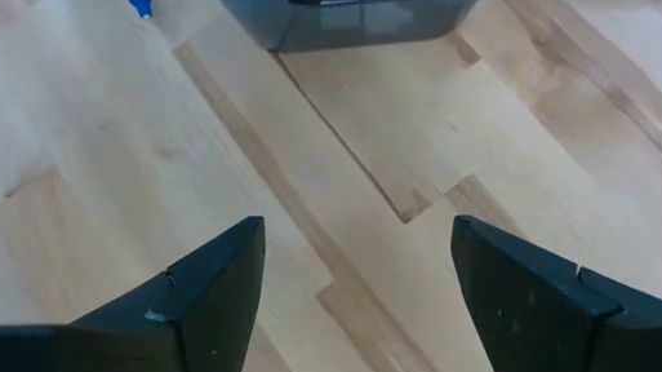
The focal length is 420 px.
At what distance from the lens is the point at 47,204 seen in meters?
0.23

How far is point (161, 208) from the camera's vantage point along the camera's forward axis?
0.731ft

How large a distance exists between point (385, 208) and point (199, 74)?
12.6 cm

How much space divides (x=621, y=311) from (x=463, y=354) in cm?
15.4

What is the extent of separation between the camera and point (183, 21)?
23.7 cm

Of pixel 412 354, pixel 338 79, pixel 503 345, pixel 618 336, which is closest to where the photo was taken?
pixel 618 336

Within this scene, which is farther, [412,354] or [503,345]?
[412,354]

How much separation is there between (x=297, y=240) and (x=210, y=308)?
148 mm

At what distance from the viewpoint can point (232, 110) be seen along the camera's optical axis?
227 millimetres

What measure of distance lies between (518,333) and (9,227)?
0.26 meters

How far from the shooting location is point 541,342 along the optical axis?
0.254ft

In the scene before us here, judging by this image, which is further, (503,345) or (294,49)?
(294,49)

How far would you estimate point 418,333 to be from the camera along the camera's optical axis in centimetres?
20.6

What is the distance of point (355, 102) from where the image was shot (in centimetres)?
22.3

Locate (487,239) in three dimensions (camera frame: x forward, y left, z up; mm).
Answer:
(95, -35, -12)

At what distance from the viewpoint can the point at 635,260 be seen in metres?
0.20

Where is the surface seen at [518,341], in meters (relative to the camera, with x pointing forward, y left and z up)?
(0.085, -0.037, -0.031)

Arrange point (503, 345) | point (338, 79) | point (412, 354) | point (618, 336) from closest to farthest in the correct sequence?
point (618, 336) < point (503, 345) < point (412, 354) < point (338, 79)

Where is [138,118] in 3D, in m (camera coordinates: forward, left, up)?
(0.231, 0.107, 0.038)

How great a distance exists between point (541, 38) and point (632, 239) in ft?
0.37

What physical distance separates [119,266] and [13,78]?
0.13 m

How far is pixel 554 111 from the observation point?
0.707ft

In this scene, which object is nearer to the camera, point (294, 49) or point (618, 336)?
point (618, 336)
